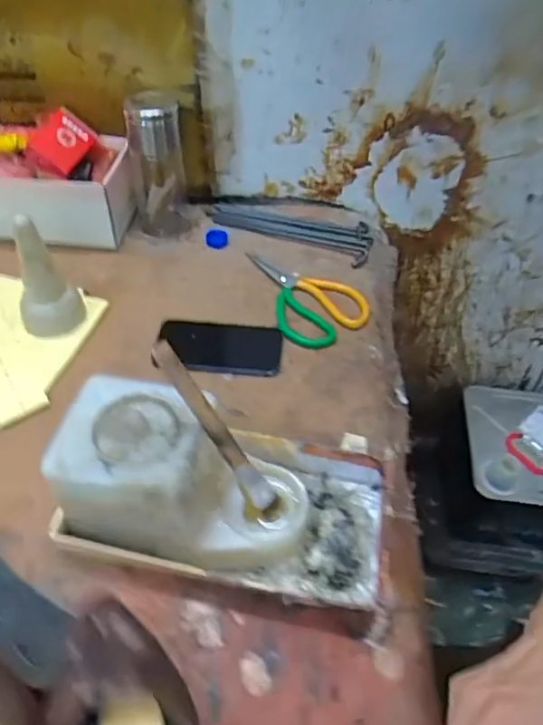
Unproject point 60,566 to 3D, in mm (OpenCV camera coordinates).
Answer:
(-183, 177, 493)

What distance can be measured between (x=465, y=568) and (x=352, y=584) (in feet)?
2.691

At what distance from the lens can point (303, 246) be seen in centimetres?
81.5

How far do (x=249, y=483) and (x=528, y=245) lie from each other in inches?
26.87

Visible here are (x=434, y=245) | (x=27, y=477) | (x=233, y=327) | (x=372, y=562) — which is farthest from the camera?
(x=434, y=245)

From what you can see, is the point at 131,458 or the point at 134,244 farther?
the point at 134,244

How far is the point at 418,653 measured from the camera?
0.453 metres

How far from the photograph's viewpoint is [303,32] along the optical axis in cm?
71.4

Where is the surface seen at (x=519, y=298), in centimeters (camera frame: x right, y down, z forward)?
(43.8, -11.3, 100.2)

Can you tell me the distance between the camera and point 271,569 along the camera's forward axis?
489 millimetres

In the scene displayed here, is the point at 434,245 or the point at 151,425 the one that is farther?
the point at 434,245

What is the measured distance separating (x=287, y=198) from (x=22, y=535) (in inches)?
23.23

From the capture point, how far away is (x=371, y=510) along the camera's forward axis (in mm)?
527

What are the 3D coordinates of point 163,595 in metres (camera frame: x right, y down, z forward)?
(-0.091, 0.197, 0.479)

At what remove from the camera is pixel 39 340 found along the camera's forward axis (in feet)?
2.188

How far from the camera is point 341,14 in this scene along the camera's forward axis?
70.3cm

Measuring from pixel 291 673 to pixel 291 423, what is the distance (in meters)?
0.236

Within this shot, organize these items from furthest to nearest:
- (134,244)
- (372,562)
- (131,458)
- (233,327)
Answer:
1. (134,244)
2. (233,327)
3. (372,562)
4. (131,458)

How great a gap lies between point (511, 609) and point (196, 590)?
98.0cm

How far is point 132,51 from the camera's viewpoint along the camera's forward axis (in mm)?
692

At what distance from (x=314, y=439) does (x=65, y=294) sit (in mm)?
337

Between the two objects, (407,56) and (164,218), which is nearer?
(407,56)

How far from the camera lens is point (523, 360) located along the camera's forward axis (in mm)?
1123
